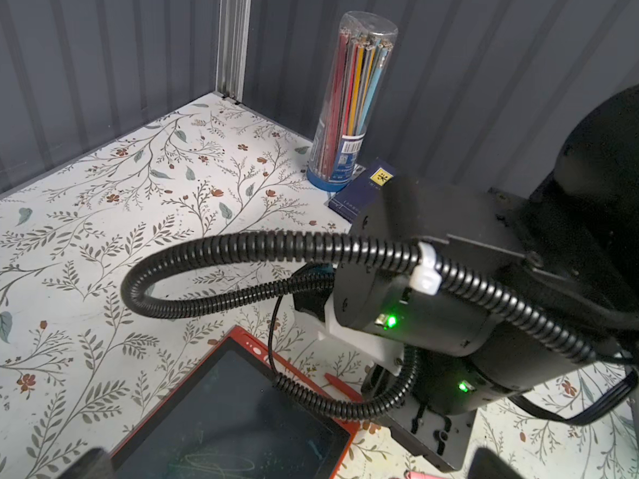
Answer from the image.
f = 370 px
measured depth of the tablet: 28cm.
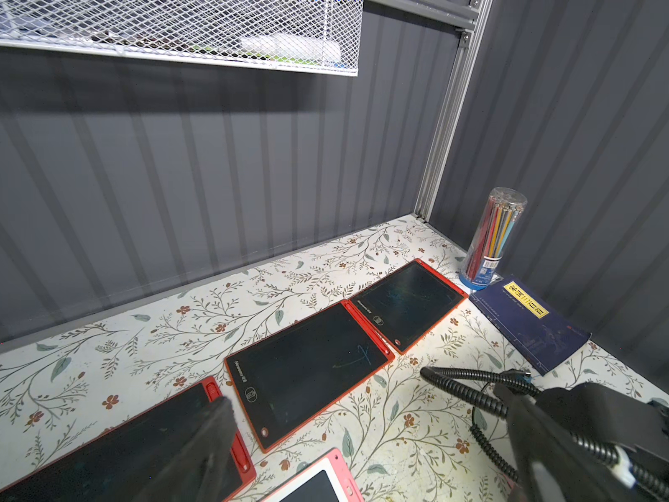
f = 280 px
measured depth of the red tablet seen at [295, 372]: 41cm.
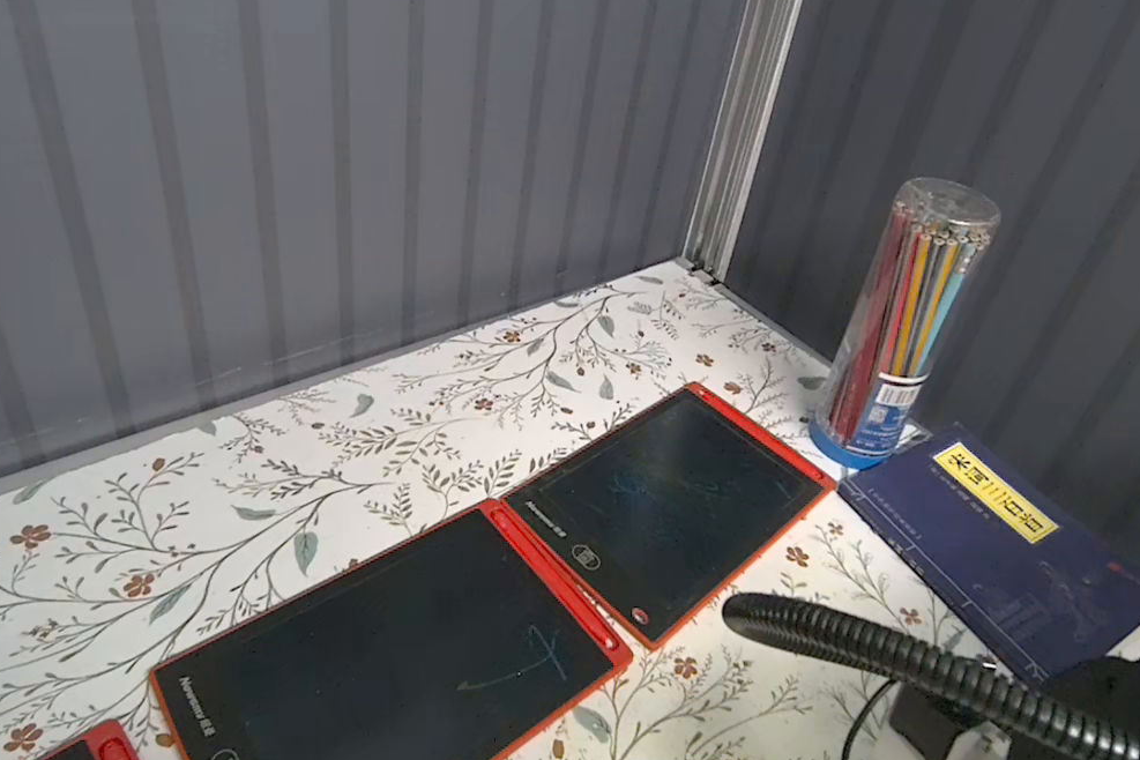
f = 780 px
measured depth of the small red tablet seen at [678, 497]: 55cm.
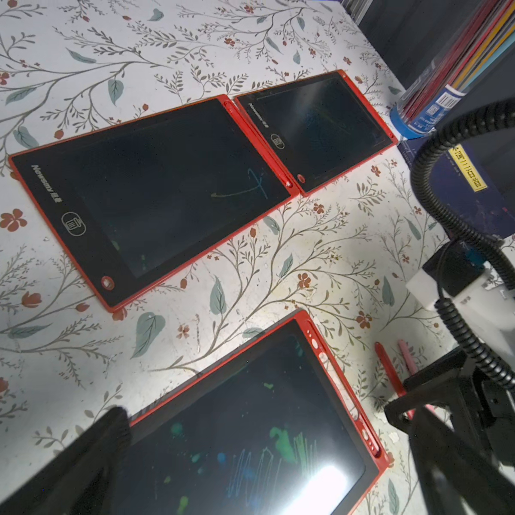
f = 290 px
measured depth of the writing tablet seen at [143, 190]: 26cm.
